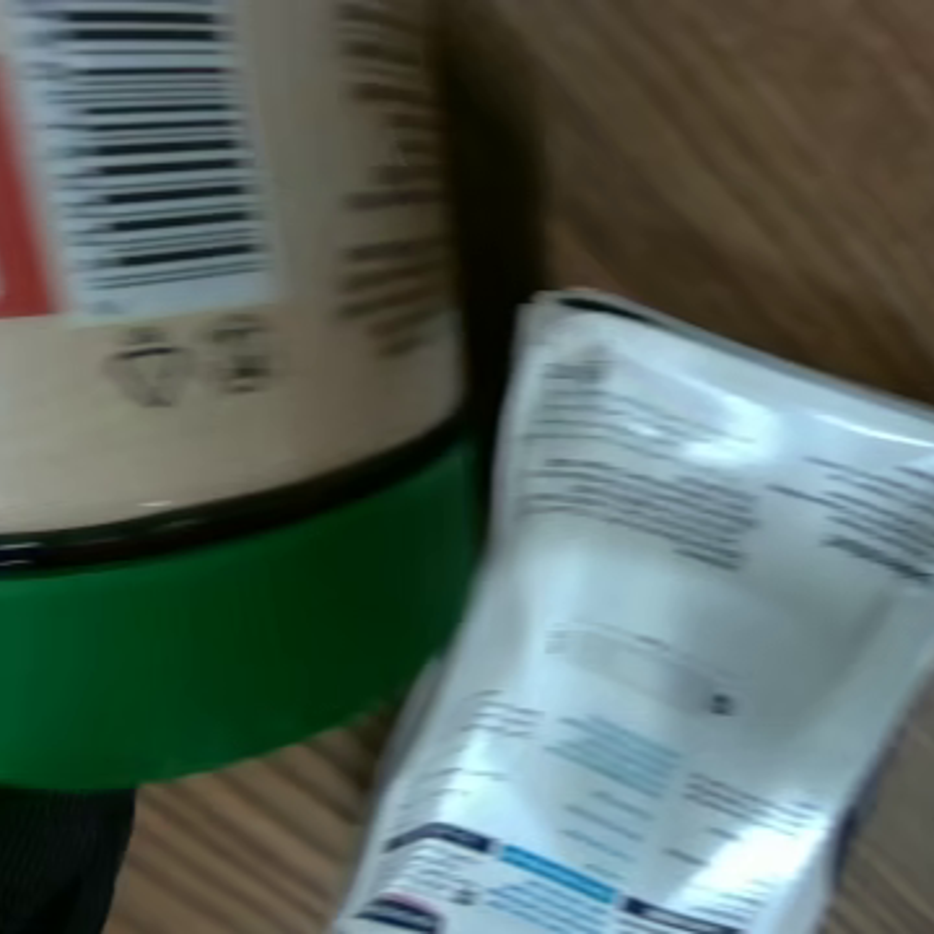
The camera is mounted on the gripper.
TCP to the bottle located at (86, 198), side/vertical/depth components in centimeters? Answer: left by 3.4 cm, up by 6.3 cm, back by 0.6 cm
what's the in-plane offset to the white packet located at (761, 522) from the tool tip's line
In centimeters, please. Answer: right by 3.0 cm, up by 1.7 cm
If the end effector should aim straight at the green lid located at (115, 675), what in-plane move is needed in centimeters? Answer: left by 3.6 cm, up by 2.4 cm
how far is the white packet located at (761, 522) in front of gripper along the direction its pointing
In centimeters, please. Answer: 2.8 cm
